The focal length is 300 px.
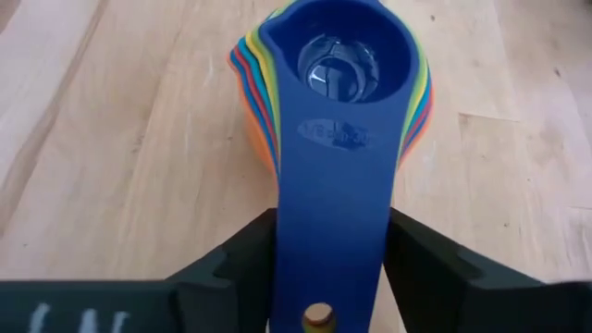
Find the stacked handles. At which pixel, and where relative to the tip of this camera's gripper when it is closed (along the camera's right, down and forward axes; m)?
[334,222], offset (0.000, -0.003, -0.025)

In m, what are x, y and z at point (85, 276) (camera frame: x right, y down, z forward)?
(-0.093, 0.047, 0.130)

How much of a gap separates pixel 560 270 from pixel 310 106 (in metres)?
0.174

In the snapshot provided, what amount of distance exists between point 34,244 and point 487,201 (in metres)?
0.230

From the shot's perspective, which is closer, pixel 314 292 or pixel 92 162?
pixel 314 292

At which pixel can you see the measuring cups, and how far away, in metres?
(338, 83), 0.106 metres

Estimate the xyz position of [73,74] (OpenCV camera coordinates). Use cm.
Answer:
(-12.4, -5.2, 16.4)

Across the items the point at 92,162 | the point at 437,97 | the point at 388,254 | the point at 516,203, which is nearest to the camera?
the point at 388,254

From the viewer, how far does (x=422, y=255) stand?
73 mm

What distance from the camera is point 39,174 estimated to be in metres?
0.143

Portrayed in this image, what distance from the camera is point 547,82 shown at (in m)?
0.212

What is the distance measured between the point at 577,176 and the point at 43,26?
1.099 feet

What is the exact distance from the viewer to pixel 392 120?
0.088 metres

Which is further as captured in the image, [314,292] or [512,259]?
[512,259]

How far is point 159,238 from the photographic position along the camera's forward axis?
0.140 metres

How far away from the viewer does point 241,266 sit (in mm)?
64

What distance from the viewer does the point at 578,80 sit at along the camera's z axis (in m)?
0.217

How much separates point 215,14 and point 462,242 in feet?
0.663

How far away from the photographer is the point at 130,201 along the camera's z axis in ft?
0.473
